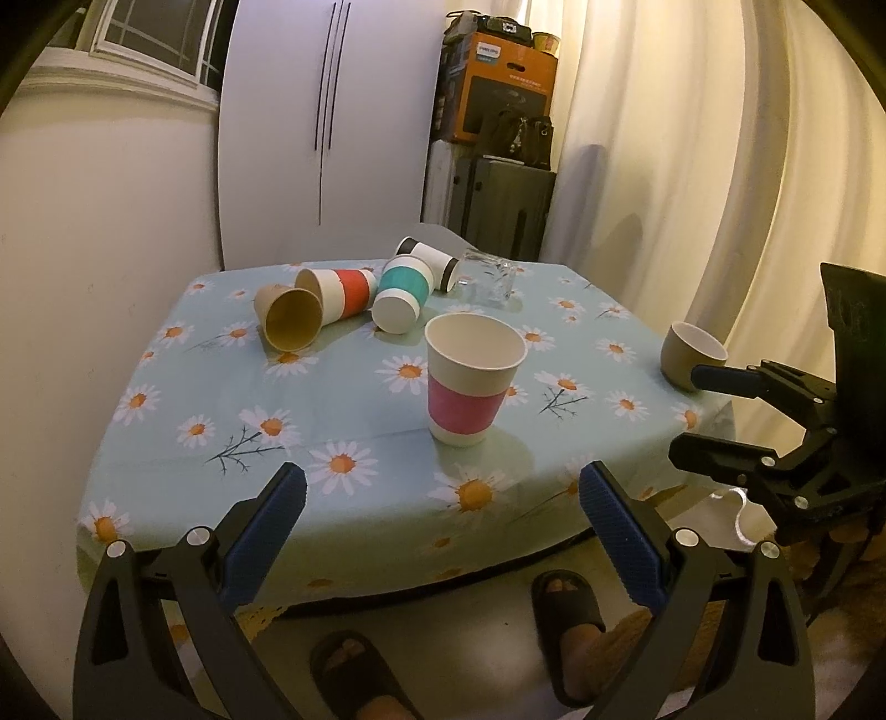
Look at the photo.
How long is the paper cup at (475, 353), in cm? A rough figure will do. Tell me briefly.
The span of the paper cup at (475, 353) along its longest direction is 10 cm.

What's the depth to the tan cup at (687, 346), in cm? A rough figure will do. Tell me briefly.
Measured from the camera, the tan cup at (687, 346) is 36 cm away.

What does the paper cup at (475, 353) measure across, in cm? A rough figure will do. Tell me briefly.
The width across the paper cup at (475, 353) works out to 6 cm.

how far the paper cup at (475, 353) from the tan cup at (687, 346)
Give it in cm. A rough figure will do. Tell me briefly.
From the paper cup at (475, 353) to the tan cup at (687, 346) it is 30 cm.

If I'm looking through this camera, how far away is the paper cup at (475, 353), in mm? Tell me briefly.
The distance between the lens and the paper cup at (475, 353) is 275 mm.

